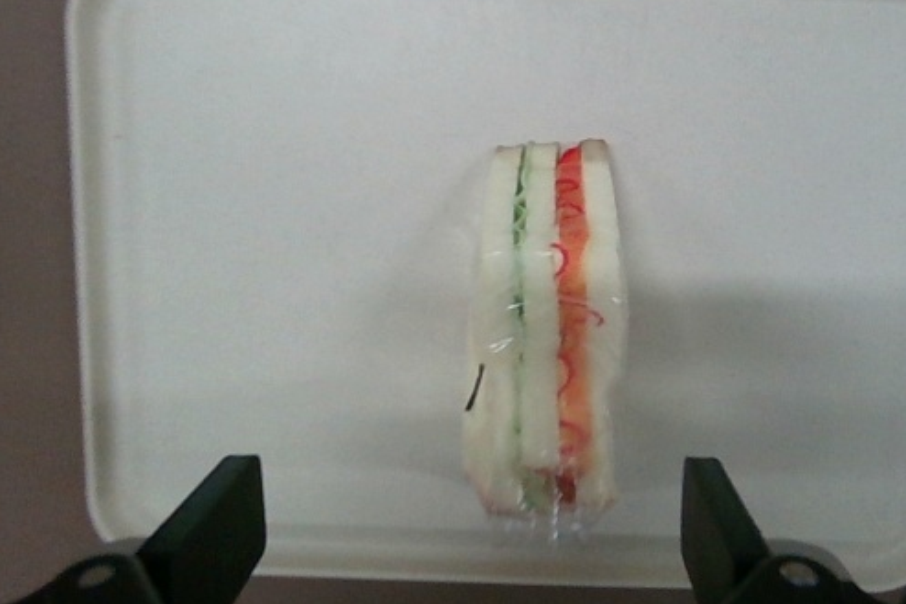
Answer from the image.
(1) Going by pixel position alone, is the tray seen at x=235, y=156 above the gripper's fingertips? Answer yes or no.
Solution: Yes.
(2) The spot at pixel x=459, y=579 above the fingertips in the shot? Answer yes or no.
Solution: No.
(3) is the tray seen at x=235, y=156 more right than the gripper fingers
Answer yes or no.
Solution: no
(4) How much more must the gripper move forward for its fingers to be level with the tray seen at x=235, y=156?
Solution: Close to 5.7in.
